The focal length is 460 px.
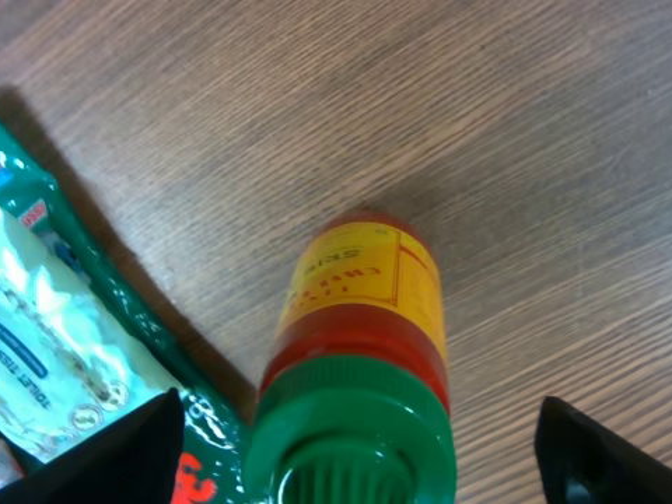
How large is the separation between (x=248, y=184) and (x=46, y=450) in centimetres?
15.6

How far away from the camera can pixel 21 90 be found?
22.7cm

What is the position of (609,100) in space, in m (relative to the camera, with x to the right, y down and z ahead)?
(0.124, -0.069, 0.198)

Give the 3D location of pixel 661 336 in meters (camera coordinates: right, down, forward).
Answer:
(0.165, 0.043, 0.220)

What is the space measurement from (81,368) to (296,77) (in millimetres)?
168

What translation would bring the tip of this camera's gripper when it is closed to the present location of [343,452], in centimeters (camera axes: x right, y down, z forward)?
(-0.3, 0.3, -1.0)

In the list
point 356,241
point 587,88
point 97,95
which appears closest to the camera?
point 356,241

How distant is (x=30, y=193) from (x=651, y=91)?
293 millimetres

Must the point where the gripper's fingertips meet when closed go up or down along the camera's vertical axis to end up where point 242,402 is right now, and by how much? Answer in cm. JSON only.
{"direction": "down", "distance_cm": 4.8}

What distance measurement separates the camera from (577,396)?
0.23 meters

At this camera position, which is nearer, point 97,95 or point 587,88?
point 587,88

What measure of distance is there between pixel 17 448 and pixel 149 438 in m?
0.24

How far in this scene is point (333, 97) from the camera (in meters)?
0.21

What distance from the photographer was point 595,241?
0.21 metres

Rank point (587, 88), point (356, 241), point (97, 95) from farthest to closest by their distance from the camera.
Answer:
point (97, 95) > point (587, 88) > point (356, 241)

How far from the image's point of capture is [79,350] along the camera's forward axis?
21.8 centimetres

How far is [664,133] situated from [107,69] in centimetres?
26.2

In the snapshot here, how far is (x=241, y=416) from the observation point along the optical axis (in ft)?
0.83

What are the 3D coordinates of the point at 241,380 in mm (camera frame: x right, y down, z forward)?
(-51, 70, 251)

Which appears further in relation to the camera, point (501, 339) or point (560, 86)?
point (501, 339)

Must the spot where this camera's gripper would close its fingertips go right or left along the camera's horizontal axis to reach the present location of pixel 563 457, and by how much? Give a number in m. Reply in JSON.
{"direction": "right", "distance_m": 0.037}

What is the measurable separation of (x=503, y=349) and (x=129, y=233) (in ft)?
0.66

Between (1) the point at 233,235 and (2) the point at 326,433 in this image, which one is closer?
(2) the point at 326,433

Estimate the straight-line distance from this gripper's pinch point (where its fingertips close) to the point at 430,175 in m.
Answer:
0.14

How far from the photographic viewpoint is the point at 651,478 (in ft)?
0.20

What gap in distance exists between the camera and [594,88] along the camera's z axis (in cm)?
19.7

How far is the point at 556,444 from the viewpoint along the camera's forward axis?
3.26 inches
